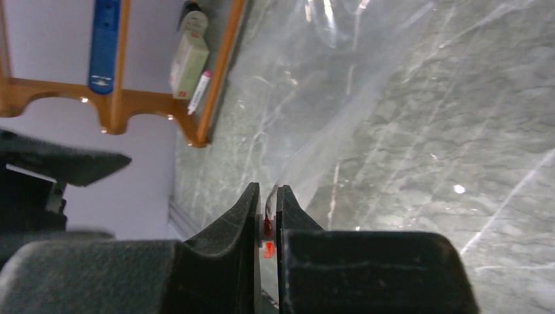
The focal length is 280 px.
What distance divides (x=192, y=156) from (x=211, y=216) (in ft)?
0.475

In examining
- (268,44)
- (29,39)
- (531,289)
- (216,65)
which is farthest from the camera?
(29,39)

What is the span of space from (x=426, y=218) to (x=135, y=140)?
0.626 meters

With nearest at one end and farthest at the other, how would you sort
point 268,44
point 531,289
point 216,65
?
point 531,289 < point 268,44 < point 216,65

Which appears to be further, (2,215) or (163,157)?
(163,157)

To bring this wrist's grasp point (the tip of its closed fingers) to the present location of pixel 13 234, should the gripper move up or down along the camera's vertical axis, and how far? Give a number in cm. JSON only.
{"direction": "down", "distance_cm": 3.2}

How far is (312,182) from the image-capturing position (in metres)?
0.332

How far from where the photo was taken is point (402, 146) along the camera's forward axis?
0.802 ft

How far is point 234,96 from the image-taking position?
0.466 m

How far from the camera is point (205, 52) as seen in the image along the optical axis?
18.86 inches

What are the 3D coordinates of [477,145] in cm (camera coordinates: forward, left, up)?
(20.1, -13.9, 0.7)

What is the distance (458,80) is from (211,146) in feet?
1.392

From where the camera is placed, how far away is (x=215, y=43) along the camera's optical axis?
48.5 cm

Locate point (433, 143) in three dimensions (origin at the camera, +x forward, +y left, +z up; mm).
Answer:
(224, -120, 10)

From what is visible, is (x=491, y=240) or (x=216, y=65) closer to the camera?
(x=491, y=240)

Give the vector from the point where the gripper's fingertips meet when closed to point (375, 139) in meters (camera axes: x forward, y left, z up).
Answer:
(0.116, -0.093, 0.034)

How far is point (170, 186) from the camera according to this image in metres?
0.734

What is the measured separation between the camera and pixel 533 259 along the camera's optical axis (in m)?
0.179

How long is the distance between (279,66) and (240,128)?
127mm

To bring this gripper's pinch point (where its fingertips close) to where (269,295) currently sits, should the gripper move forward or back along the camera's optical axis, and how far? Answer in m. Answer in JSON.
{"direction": "back", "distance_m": 0.090}

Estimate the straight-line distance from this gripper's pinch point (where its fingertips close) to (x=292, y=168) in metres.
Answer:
0.211

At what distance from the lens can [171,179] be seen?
28.67 inches

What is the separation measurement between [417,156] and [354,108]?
3.09 inches

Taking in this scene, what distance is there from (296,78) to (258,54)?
96 millimetres

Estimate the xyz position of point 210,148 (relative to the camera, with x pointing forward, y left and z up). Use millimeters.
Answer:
(542, 138, 14)

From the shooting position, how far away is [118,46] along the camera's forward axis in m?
0.402

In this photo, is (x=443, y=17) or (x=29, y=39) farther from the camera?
(x=29, y=39)
